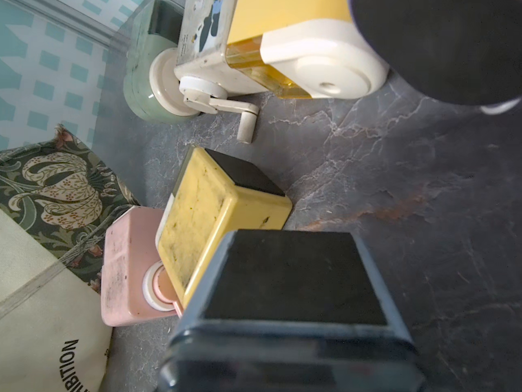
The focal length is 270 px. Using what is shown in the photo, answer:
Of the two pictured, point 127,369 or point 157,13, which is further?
point 127,369

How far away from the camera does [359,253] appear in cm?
8.6

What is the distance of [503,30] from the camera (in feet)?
0.210

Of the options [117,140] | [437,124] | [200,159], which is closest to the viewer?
[437,124]

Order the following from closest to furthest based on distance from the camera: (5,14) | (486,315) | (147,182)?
(486,315), (147,182), (5,14)

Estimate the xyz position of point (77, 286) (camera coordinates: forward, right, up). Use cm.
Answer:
(31.2, -19.3, -9.1)

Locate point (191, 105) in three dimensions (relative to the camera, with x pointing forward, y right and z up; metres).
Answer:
(0.232, -0.054, 0.067)

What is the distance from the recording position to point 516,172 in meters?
0.089

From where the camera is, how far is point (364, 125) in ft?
0.458

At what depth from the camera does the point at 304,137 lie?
17.0 centimetres

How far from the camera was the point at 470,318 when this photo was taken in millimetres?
92

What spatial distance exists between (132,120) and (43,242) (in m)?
0.204

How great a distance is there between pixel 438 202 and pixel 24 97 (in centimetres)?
77.7

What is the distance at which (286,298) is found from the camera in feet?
0.224

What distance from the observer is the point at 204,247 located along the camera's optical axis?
15.0 centimetres

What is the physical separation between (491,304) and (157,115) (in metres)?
0.261

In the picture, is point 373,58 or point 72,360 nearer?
point 373,58

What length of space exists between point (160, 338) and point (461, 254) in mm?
263

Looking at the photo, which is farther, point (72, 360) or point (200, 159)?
point (72, 360)

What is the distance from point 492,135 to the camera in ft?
0.317

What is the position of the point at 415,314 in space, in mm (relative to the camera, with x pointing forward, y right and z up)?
(106, 65, -46)

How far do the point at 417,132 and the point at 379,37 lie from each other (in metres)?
0.049

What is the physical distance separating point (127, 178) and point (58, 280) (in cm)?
15.5
